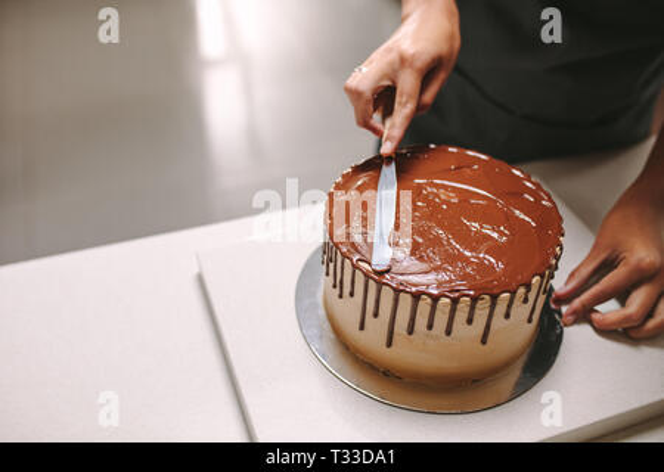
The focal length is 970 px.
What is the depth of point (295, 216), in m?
1.018
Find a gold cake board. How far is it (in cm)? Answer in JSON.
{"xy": [413, 390], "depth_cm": 85.3}
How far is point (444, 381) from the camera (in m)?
0.855
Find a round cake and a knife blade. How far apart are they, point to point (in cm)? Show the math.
Round cake: pixel (440, 264), depth ≈ 81.6 cm
Knife blade: pixel (384, 214), depth ≈ 85.0 cm
Gap in the image plane ≈ 6.2 cm
Depth gap = 85.0 − 81.6 = 3.4 cm
Total distance = √(gap in the image plane² + depth gap²) = √(6.2² + 3.4²) = 7.1 cm
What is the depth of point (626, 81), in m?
1.025
